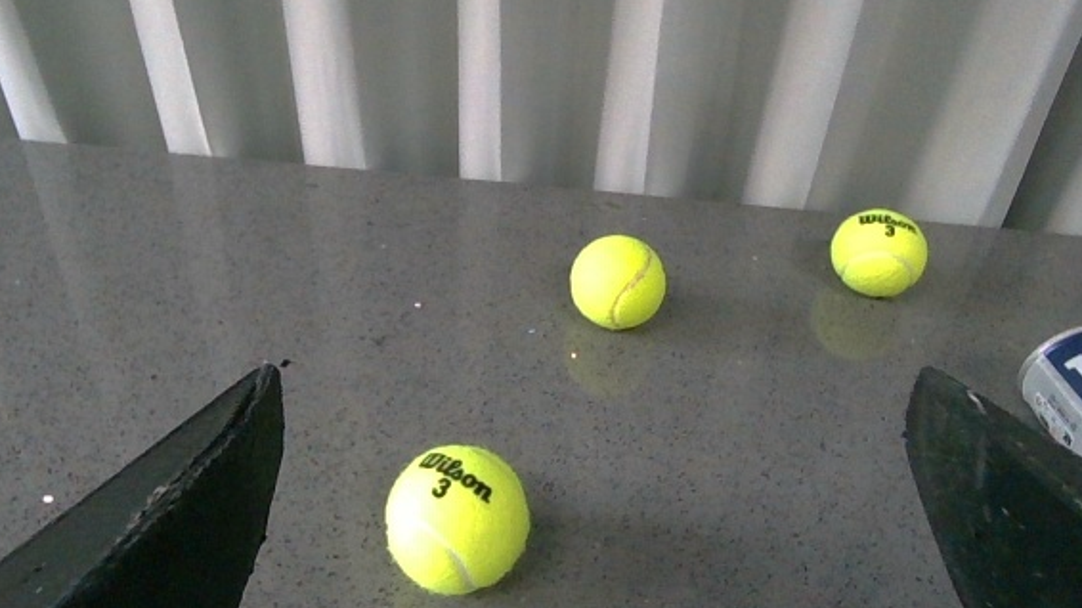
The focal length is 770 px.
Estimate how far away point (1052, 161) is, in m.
0.684
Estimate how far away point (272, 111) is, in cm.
76.8
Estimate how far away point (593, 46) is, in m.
0.676
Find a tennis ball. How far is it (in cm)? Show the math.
Location: (457, 521)
Endpoints: (457, 444), (457, 595)
Size in the image = 595 − 444 = 151 px
Actual size ≈ 6.7 cm
Depth = focal length × actual size ÷ size in the image = 770 × 6.7 ÷ 151 = 34.2 cm
